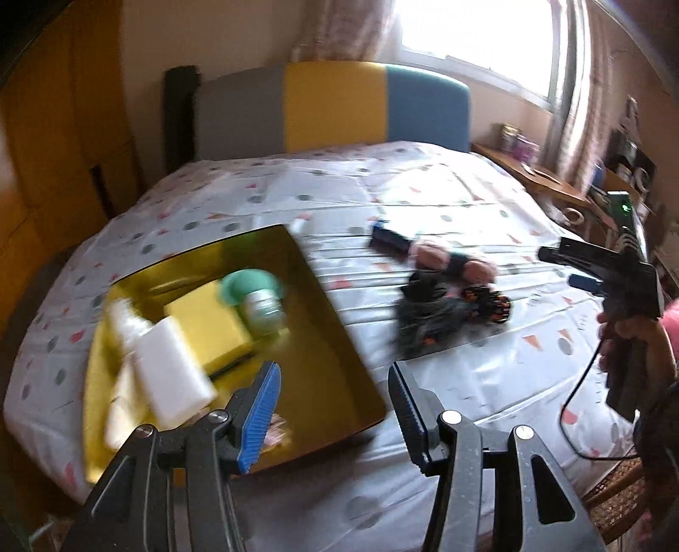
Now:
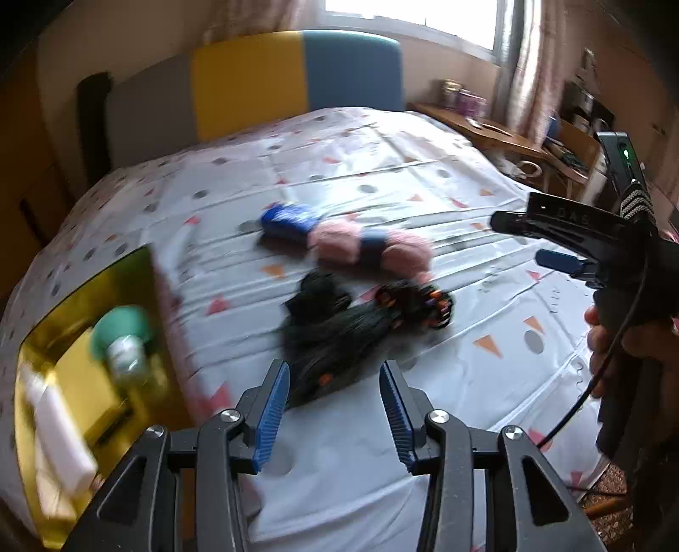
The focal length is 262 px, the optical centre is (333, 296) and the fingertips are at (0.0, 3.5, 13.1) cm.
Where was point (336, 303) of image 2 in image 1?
[436, 292]
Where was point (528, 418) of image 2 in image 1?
[559, 397]
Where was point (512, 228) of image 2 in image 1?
[550, 258]
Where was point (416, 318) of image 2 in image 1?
[487, 312]
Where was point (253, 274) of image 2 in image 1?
[367, 266]
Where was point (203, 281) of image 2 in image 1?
[326, 264]
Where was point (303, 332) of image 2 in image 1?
[417, 306]
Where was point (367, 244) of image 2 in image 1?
[455, 257]
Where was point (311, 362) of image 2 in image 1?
[424, 327]
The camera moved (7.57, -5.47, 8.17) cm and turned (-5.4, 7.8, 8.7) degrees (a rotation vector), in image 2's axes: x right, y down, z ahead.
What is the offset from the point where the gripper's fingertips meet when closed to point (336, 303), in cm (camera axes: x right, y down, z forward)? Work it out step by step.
In image 1: (436, 292)
Lens distortion: too large to triangulate
Depth ≈ 21.8 cm
Right of the camera = (x − centre x) × depth ÷ focal length = (336 − 333) × 21.8 ÷ 262 = 0.2 cm
Down from the camera = (y − centre y) × depth ÷ focal length = (303 − 296) × 21.8 ÷ 262 = 0.6 cm
Offset = (right, down, depth) − fingertips = (0.2, 0.6, 21.8) − (0.0, 3.5, 13.1) = (0.2, -2.9, 8.7) cm
Would the fingertips close on that exact spot? no
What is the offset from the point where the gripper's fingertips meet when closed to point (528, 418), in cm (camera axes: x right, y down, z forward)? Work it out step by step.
In image 1: (559, 397)
Lens distortion: too large to triangulate
Depth ≈ 17.4 cm
Right of the camera ≈ 18.2 cm
Down from the camera ≈ 11.3 cm
Offset = (right, down, depth) − fingertips = (18.2, 11.3, 17.4) − (0.0, 3.5, 13.1) = (18.2, 7.8, 4.3) cm
Would the fingertips close on that exact spot? no
